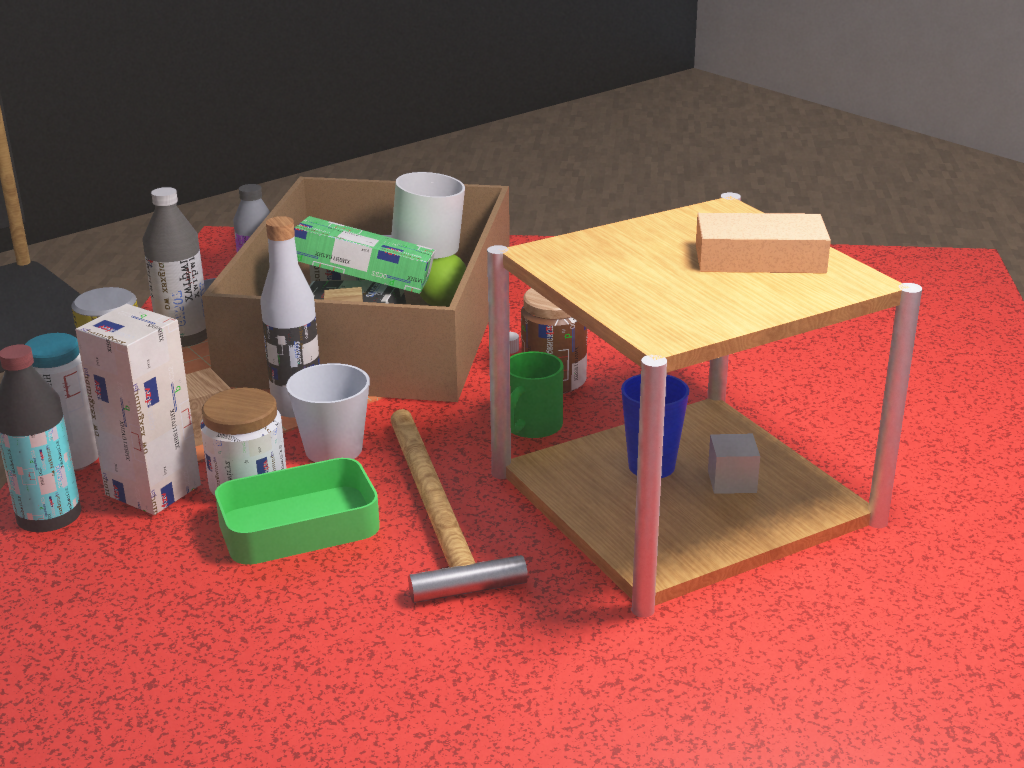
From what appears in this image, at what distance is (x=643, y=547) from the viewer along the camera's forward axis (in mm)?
1232

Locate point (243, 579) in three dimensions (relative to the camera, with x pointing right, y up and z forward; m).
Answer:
(-0.259, -0.188, 1.327)

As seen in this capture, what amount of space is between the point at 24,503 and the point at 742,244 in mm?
756

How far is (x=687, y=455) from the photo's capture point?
4.882 feet

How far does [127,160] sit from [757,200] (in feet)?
6.556

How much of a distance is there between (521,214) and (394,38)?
884mm

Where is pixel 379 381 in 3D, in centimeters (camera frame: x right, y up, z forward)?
(-15.6, 0.3, 162.3)

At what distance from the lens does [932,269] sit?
194.7 cm

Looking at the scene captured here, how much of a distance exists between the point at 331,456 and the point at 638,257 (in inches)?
16.17

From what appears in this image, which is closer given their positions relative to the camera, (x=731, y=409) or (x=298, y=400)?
(x=298, y=400)

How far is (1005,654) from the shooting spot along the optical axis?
1.219 meters

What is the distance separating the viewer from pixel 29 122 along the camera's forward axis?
13.246 ft

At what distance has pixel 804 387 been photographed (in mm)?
1650

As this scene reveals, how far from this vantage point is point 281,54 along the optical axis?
14.743ft

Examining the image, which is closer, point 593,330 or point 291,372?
point 593,330

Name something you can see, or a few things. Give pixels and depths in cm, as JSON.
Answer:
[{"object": "bottle", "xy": [286, 314], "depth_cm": 152.9}]

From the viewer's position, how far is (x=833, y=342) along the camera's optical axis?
68.99 inches

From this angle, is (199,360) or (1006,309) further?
(1006,309)
